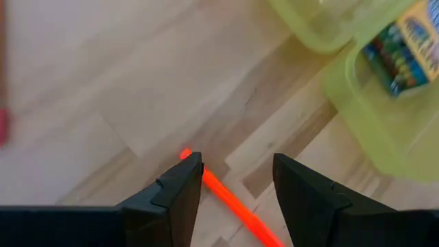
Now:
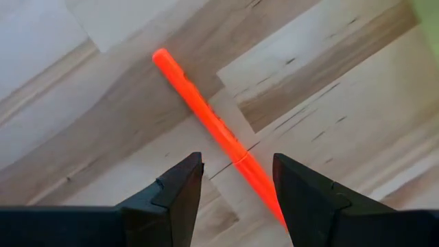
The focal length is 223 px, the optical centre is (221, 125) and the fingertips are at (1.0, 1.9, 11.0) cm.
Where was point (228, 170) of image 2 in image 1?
[241, 231]
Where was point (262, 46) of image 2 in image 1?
[252, 137]
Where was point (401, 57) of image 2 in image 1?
[333, 133]
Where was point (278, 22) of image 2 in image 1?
[259, 121]
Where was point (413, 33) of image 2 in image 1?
[336, 118]
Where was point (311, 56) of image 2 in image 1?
[283, 139]
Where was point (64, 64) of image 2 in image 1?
[106, 169]
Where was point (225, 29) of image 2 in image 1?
[226, 129]
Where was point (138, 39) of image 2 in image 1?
[166, 143]
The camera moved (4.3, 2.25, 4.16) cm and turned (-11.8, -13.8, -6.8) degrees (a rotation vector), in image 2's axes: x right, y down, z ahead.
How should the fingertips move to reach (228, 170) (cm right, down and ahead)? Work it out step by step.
In image 1: (241, 231)
Lens distortion: small
Corrected for the turn = (241, 231) rotated by (11.8, 13.8, 6.8) degrees = (284, 187)
Parallax in x = 284 - 228 = 56 px
Pixels from centre = 284 - 221 = 63 px
Depth = (focal length · move right - pixels from centre · move ahead) / parallax = (223 · 4.3 - 63 · 4.16) / 56 = (958.9 - 262.08) / 56 = 696.82 / 56 = 12.4 cm
Right of the camera = (x - centre x) · depth / focal length = (228 - 221) · 12.4 / 223 = 0.4 cm
Down from the camera = (y - centre y) · depth / focal length = (170 - 125) · 12.4 / 223 = 2.5 cm
From the fingertips = (right, down, depth) - fingertips = (0.4, 2.5, 12.4) - (1.0, 1.9, 11.0) = (-0.6, 0.6, 1.4) cm
Between the fingers? maybe
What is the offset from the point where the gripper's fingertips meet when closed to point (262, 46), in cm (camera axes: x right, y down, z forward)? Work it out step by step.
In image 1: (252, 137)
Lens distortion: small
Corrected for the turn = (252, 137) rotated by (11.8, 13.8, 6.8) degrees = (311, 97)
Parallax in y = 97 - 46 = 51 px
Pixels from centre = 97 - 125 = -28 px
Depth = (focal length · move down - pixels from centre · move ahead) / parallax = (223 · 2.25 - (-28) · 4.16) / 51 = (501.75 - (-116.48)) / 51 = 618.23 / 51 = 12.1 cm
Right of the camera = (x - centre x) · depth / focal length = (262 - 221) · 12.1 / 223 = 2.2 cm
Down from the camera = (y - centre y) · depth / focal length = (46 - 125) · 12.1 / 223 = -4.3 cm
From the fingertips = (right, down, depth) - fingertips = (2.2, -4.3, 12.1) - (1.0, 1.9, 11.0) = (1.2, -6.2, 1.1) cm
Between the fingers? no
